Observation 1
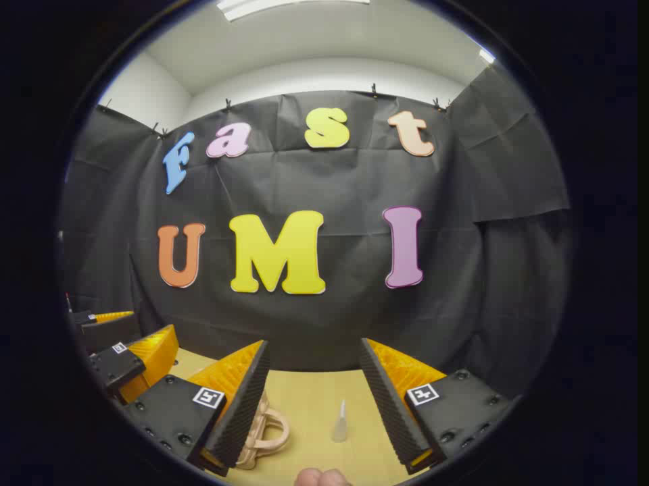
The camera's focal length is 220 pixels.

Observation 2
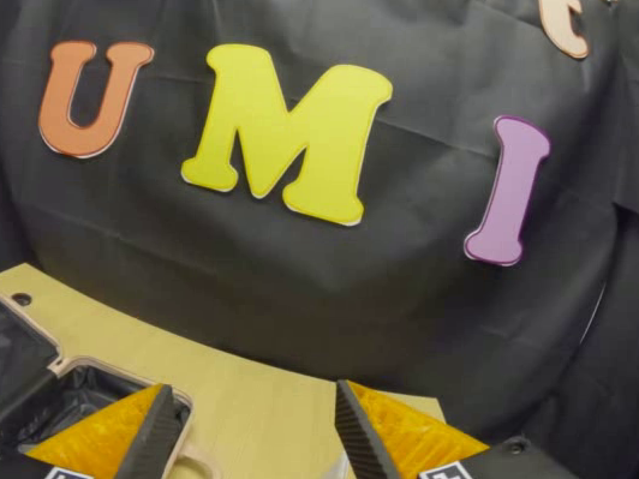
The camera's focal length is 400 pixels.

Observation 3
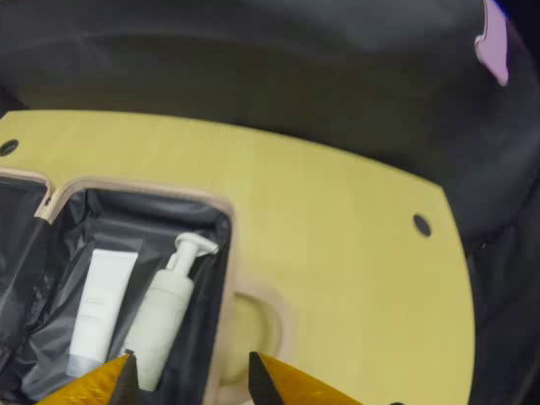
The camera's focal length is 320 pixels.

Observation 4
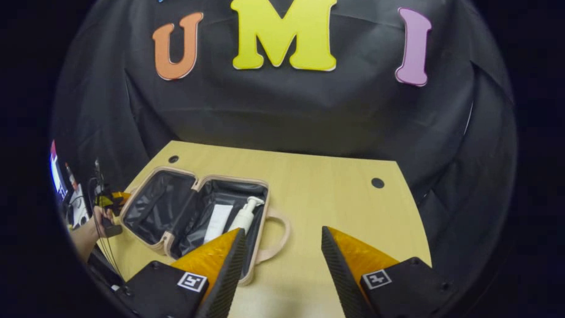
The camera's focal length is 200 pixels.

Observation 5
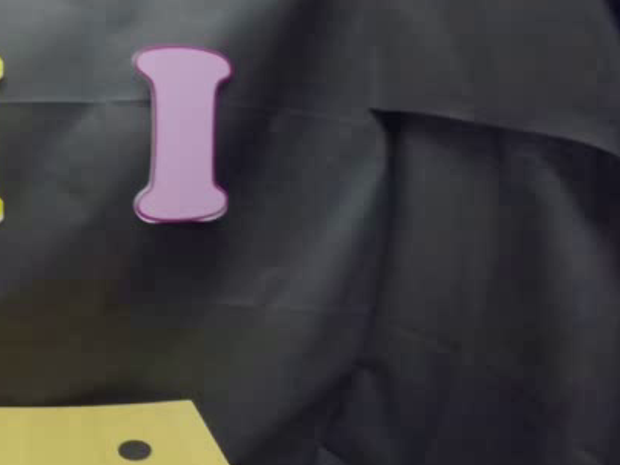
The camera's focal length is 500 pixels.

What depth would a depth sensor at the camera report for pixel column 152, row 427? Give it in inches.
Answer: 29.3
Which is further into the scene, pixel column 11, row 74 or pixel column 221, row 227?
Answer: pixel column 221, row 227
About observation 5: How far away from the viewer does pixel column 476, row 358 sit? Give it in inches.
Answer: 36.2
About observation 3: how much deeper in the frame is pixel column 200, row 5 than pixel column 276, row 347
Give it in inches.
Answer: 2.1
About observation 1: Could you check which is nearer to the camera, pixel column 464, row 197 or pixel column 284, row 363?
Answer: pixel column 284, row 363
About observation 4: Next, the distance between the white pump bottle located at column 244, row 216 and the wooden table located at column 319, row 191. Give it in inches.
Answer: 10.3
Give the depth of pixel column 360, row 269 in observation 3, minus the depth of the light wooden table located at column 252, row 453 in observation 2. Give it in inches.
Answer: -3.2
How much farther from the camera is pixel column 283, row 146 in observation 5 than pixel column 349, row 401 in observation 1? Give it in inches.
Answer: 15.8
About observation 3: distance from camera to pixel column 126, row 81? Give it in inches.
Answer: 17.7
